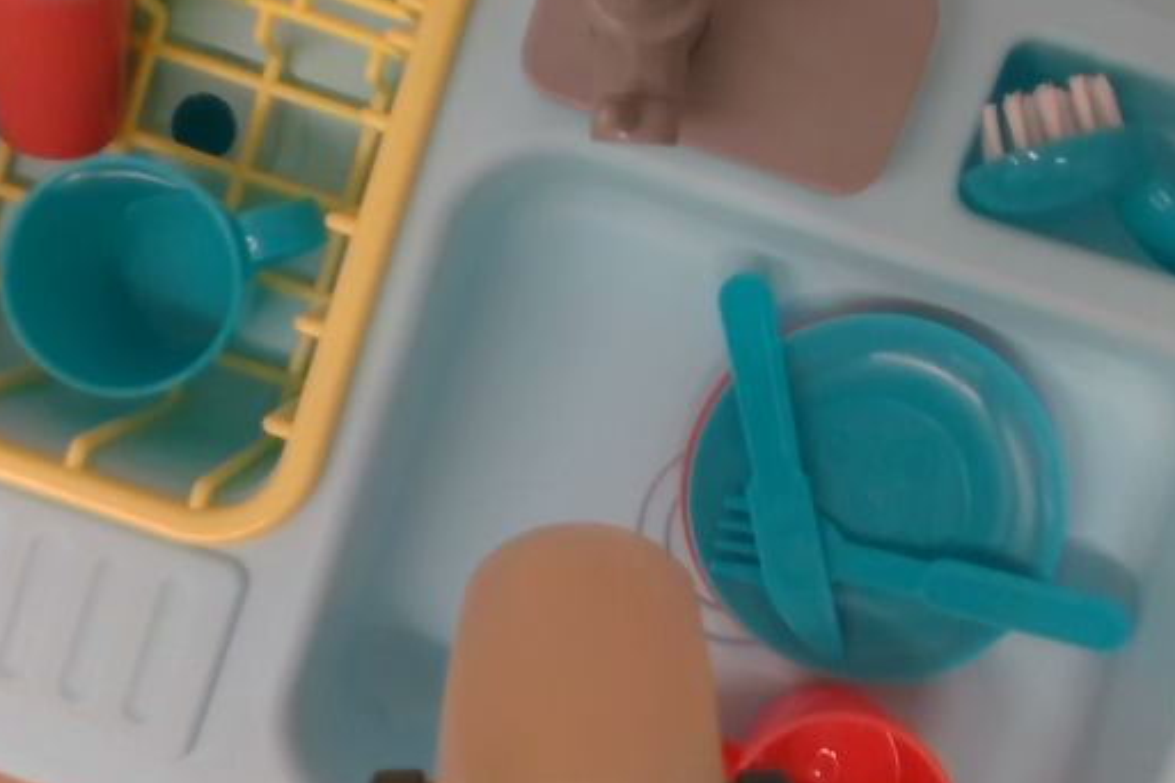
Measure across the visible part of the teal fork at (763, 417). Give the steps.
Real span ≈ 10.2 cm
Endpoints: (736, 278), (809, 646)
Span in pixels = √((809 - 736)² + (646 - 278)²) = 375 px
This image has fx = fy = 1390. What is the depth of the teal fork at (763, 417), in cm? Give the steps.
Distance = focal length × real span / span in pixels = 1390 × 10.2 / 375 = 37.8 cm
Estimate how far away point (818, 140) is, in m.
0.306
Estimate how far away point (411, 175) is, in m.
0.321
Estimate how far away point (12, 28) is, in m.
0.334
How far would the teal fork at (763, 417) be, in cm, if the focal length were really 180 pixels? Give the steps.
Distance = focal length × real span / span in pixels = 180 × 10.2 / 375 = 4.9 cm
